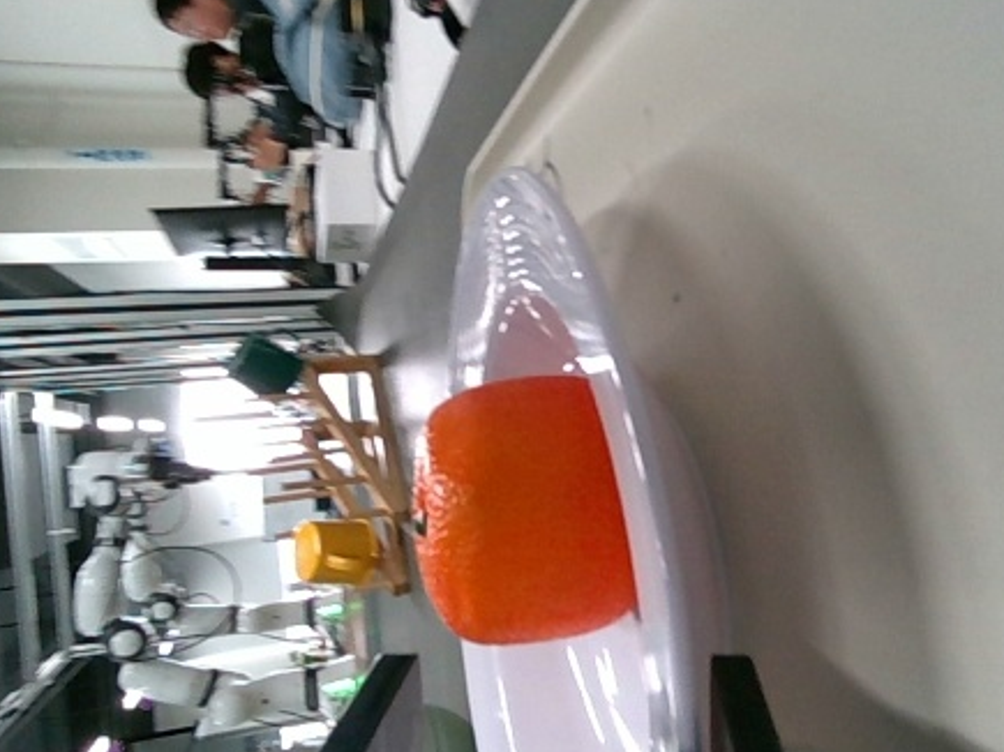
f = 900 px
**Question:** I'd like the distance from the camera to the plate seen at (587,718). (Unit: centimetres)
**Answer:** I'd estimate 28.5 centimetres.

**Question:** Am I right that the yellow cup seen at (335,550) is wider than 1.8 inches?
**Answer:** yes

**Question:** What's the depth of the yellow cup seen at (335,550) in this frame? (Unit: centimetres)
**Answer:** 94.2 centimetres from the camera.

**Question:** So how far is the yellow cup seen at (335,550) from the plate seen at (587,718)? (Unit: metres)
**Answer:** Close to 0.715 metres.

